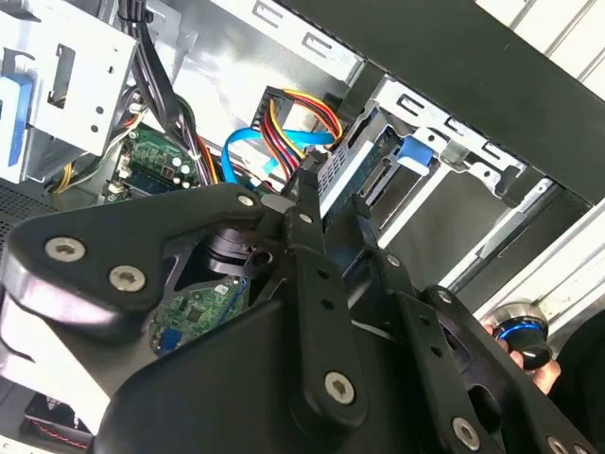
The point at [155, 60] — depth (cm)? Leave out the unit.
19.6
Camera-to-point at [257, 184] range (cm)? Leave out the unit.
30.2
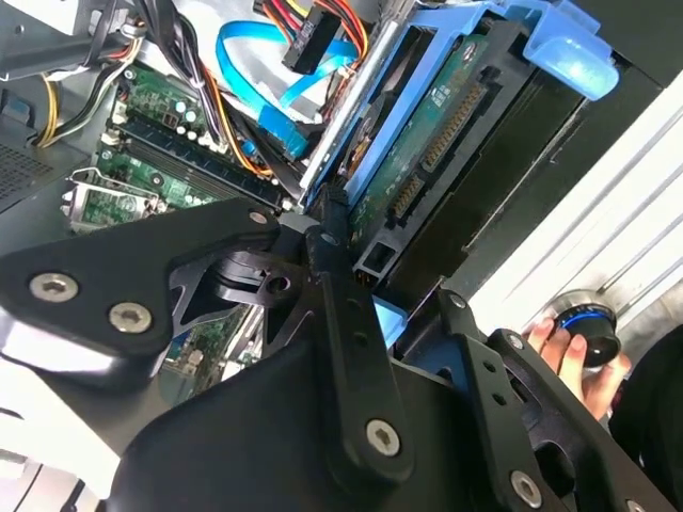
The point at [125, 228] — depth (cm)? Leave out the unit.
8.2
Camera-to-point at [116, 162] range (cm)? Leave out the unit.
35.3
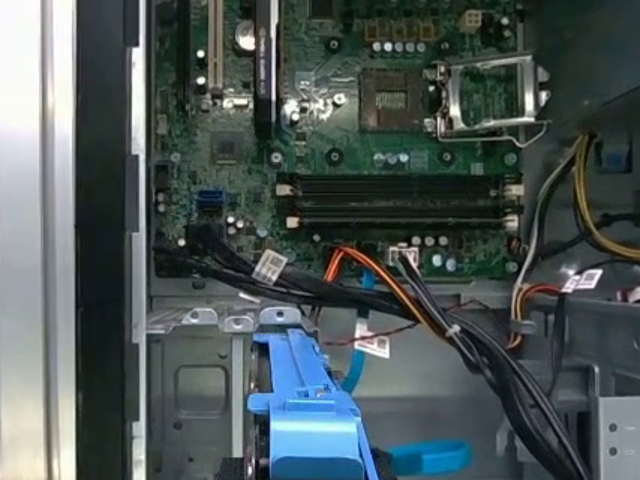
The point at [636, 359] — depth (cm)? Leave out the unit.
29.5
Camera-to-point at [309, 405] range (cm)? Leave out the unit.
12.6
